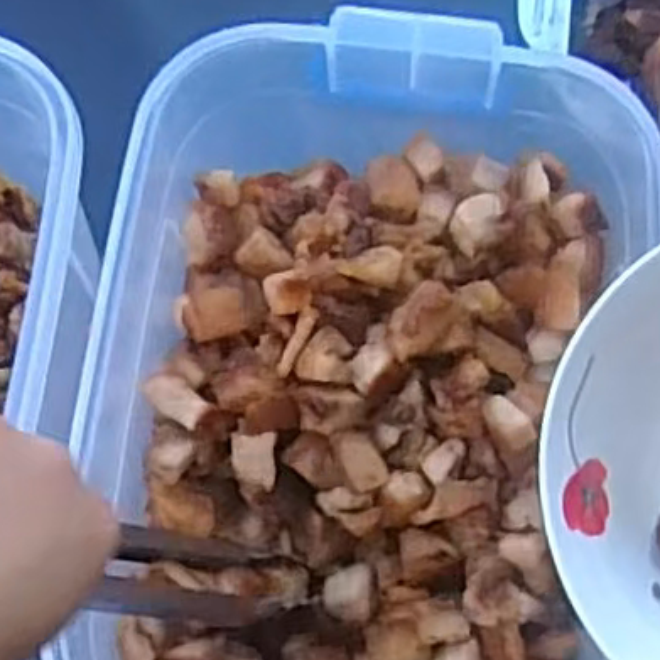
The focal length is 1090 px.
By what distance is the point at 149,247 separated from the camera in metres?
0.512

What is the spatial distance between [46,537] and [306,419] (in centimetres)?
25.0

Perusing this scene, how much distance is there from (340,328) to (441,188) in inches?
3.63

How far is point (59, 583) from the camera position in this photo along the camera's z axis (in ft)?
0.902

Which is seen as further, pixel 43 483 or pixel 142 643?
pixel 142 643

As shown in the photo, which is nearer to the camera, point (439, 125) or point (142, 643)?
point (142, 643)

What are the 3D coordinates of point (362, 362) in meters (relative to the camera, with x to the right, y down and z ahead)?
(0.016, 0.016, 0.513)

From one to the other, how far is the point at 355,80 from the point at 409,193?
60 mm

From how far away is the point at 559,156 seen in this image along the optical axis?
54.0 cm

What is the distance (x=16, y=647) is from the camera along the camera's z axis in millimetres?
264

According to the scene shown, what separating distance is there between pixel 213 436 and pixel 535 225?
0.614 feet

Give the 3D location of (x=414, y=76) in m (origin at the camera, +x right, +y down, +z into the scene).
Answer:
(0.041, -0.118, 0.525)

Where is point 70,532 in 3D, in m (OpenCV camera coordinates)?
(-0.066, 0.052, 0.279)

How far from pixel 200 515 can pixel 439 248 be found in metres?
0.172

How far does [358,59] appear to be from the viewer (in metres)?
0.523

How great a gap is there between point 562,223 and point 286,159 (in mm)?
153

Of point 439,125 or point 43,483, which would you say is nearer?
point 43,483

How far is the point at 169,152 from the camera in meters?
0.517

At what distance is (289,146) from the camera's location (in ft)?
1.922

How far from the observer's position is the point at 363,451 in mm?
512

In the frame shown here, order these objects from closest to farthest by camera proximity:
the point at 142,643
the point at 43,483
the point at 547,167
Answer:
the point at 43,483 < the point at 142,643 < the point at 547,167

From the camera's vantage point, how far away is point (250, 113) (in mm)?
555

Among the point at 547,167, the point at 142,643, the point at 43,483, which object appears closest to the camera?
the point at 43,483
